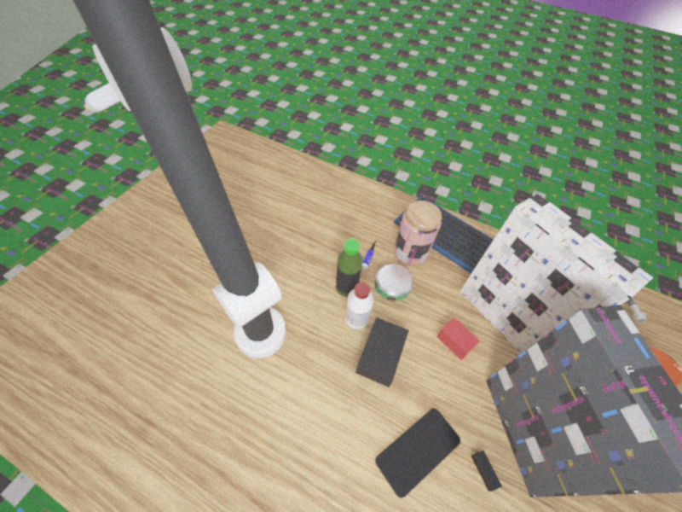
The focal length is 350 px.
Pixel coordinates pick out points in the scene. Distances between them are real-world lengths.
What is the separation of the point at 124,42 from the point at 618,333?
0.613 metres

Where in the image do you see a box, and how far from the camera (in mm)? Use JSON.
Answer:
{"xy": [546, 274], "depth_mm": 590}

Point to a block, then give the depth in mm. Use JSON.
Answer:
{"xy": [458, 338], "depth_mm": 703}

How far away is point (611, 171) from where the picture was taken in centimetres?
215.9

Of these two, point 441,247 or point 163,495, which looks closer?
point 163,495

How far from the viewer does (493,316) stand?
2.472ft

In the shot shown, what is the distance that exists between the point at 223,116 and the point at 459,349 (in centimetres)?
218.4

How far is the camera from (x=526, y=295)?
64.9 centimetres

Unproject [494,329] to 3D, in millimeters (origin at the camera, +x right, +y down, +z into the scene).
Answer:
(338, 162, 762)

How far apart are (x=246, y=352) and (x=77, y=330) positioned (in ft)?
1.184

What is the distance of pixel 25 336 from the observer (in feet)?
2.302

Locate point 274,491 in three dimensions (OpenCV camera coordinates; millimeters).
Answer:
(-109, 388, 573)

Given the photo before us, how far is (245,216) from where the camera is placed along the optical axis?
3.009ft

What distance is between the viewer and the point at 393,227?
0.920m

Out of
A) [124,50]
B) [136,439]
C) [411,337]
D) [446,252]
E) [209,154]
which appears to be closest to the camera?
[124,50]

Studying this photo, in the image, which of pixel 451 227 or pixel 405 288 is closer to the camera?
pixel 405 288

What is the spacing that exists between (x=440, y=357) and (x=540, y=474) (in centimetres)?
24.3

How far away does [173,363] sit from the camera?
685 mm

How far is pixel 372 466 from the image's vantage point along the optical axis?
601mm
